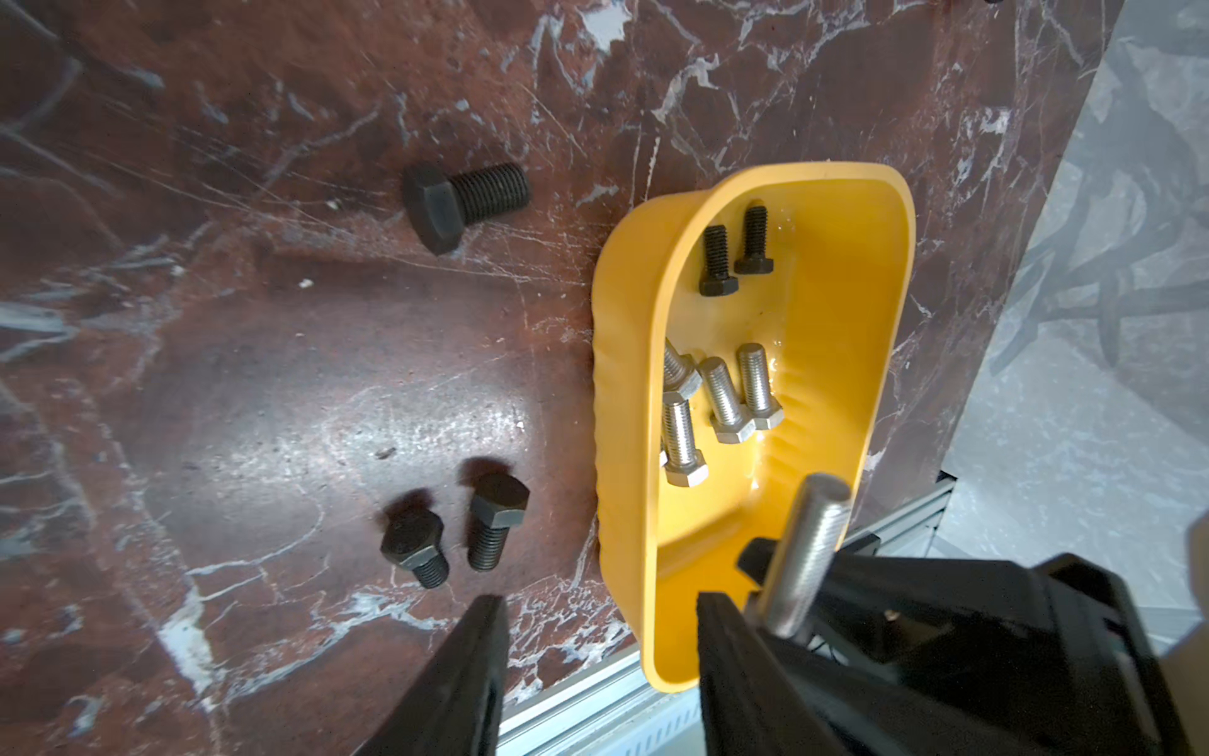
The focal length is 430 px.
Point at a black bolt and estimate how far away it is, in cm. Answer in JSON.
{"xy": [720, 285], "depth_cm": 21.3}
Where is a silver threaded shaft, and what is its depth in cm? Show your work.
Location: (715, 373)
Endpoints: (709, 357), (733, 424)
Size in pixels = sqrt((733 - 709)^2 + (424 - 357)^2) = 71 px
Physical size: about 4.2 cm
Distance = focal length * physical size / size in pixels = 430 * 4.2 / 71 = 25.4 cm
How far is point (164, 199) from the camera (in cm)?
11.7
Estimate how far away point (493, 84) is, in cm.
15.0
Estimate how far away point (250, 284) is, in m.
0.132
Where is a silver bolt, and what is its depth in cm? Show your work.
Location: (732, 421)
Endpoints: (709, 358), (740, 443)
Size in pixels = sqrt((740 - 709)^2 + (443 - 358)^2) = 90 px
Physical size: about 5.2 cm
Distance = focal length * physical size / size in pixels = 430 * 5.2 / 90 = 24.8 cm
